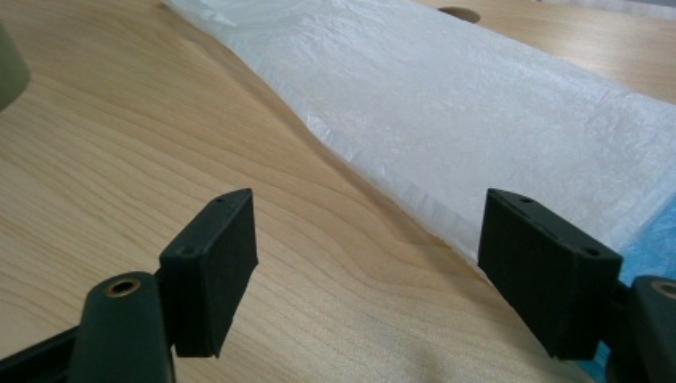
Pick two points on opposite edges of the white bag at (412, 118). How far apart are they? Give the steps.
Physical size ≈ 35.1 cm
Edges: (218, 39), (654, 216)
Size in the image = √((654 − 218)² + (216 − 39)²) = 471 px
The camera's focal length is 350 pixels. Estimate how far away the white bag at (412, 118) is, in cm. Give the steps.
Depth = focal length × physical size / size in the image = 350 × 35.1 / 471 = 26.1 cm
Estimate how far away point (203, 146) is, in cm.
22.3
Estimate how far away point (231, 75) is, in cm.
28.4
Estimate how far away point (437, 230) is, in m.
0.172
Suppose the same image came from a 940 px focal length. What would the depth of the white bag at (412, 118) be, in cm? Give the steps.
Depth = focal length × physical size / size in the image = 940 × 35.1 / 471 = 70.1 cm
